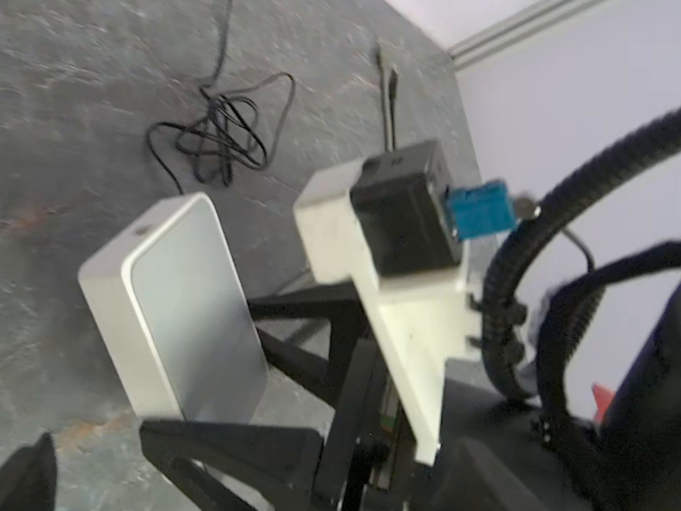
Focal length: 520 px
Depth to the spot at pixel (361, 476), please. Approx. 18.3 centimetres.
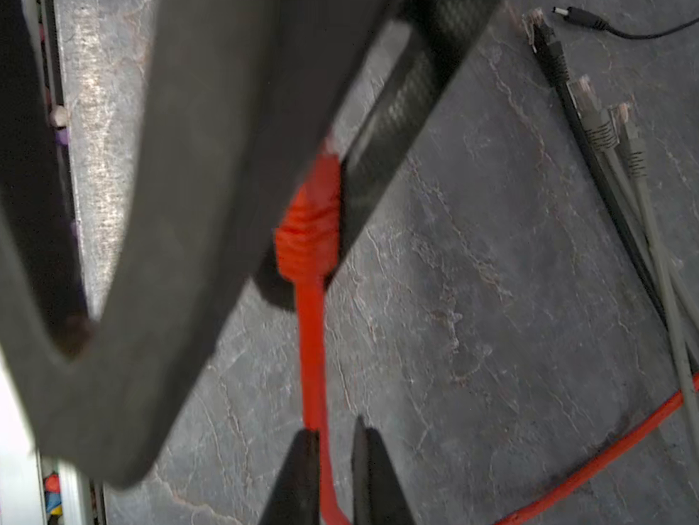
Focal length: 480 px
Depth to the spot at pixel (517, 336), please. Approx. 28.7 centimetres.
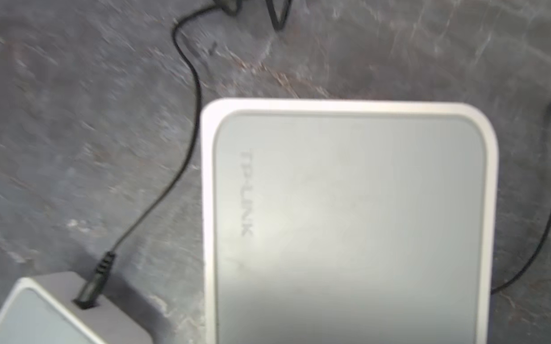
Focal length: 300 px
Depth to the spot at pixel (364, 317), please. Approx. 6.9 centimetres.
